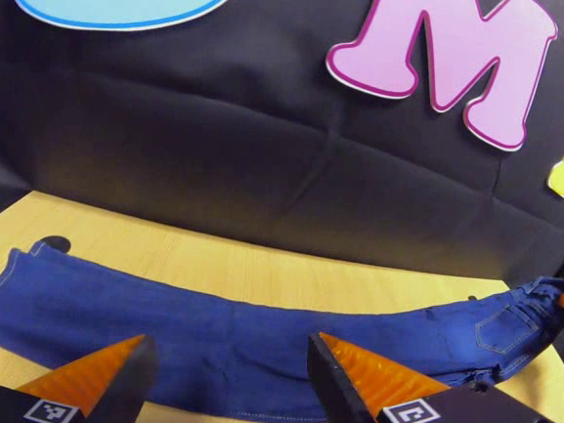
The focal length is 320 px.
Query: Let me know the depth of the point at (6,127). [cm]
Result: Around 31 cm.
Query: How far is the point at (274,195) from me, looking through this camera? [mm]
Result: Estimated at 445 mm.
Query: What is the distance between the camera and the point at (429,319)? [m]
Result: 0.48 m or so.
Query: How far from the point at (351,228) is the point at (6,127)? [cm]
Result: Roughly 57 cm in a straight line.
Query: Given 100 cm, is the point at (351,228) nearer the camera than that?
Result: yes
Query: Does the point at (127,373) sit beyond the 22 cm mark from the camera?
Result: no
